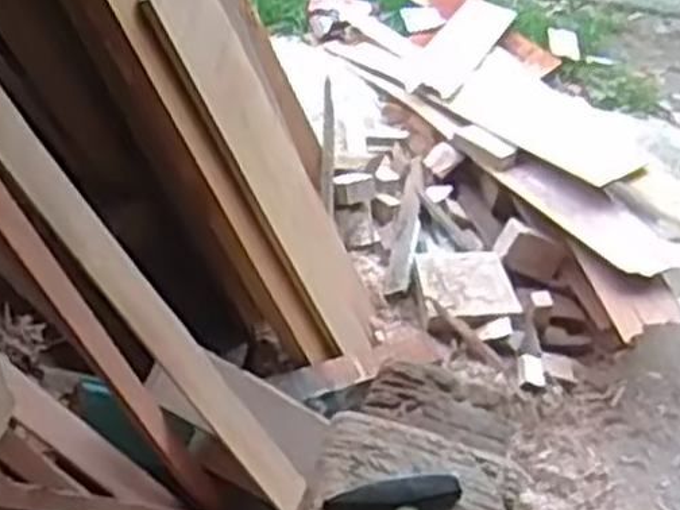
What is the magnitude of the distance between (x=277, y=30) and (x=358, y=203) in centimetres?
66.4

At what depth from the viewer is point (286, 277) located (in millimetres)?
1296

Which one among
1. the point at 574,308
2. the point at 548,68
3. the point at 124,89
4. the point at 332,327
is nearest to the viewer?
the point at 124,89

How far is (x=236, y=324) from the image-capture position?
1.44 m

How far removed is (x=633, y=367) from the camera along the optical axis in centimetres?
157.4

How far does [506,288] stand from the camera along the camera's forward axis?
5.178ft

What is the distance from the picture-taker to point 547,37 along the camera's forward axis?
2.16 m

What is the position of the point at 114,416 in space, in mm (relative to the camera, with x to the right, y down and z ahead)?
(-254, 181, 1113)

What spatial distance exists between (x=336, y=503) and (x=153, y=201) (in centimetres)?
70.5

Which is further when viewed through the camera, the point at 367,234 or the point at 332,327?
the point at 367,234

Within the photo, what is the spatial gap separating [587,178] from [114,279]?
3.194ft

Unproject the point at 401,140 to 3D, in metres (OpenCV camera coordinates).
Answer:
(0.107, -0.204, 1.822)

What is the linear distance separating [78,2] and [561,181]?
897 mm

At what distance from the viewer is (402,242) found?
5.398ft

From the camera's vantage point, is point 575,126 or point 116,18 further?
point 575,126

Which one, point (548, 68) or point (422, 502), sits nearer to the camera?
point (422, 502)

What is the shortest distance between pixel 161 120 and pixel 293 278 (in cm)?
31.0

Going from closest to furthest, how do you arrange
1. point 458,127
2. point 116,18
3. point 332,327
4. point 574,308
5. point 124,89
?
1. point 116,18
2. point 124,89
3. point 332,327
4. point 574,308
5. point 458,127

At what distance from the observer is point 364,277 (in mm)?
1586

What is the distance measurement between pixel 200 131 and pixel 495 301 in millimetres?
631

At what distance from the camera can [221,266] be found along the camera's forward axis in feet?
4.26

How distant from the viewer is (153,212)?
1.31 metres

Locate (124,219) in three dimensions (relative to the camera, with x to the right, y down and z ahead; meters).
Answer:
(-0.289, -0.048, 1.331)
